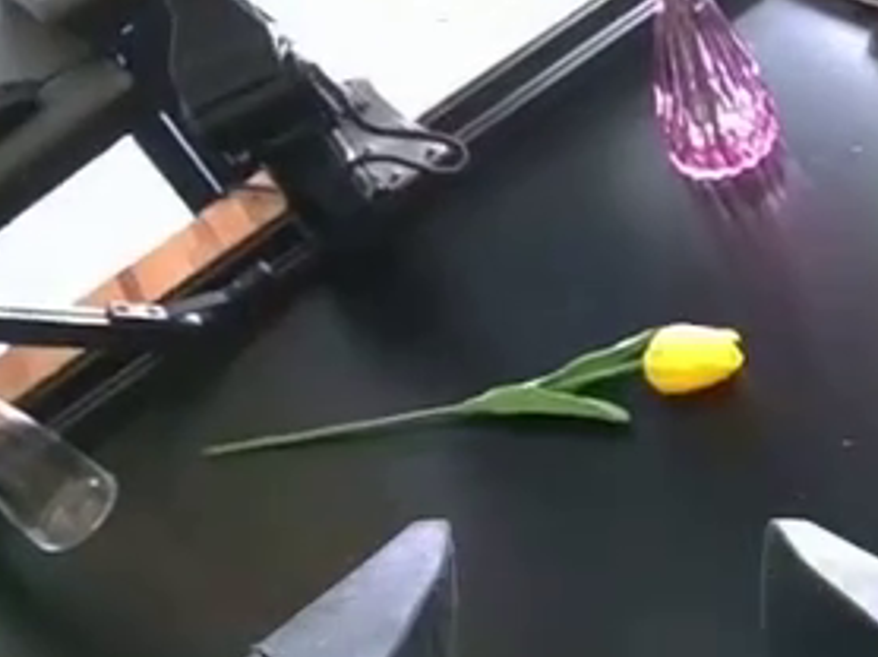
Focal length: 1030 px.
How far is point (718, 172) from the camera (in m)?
0.621
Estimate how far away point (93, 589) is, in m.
0.600
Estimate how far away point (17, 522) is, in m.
0.630
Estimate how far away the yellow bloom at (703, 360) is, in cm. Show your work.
Actual span ≈ 5.0 cm
Endpoints: (642, 360), (743, 360)
Apparent span = 743 - 642 = 101 px
Distance = focal length × actual span / apparent span = 1030 × 5.0 / 101 = 51.0 cm
